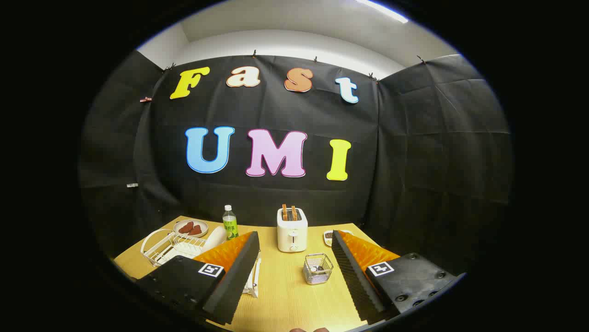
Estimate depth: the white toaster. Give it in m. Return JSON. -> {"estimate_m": 0.521}
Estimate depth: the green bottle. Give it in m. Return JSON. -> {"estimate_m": 0.544}
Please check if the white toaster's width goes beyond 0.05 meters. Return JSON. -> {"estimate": true}
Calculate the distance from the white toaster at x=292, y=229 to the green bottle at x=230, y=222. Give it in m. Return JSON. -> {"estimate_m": 0.259}
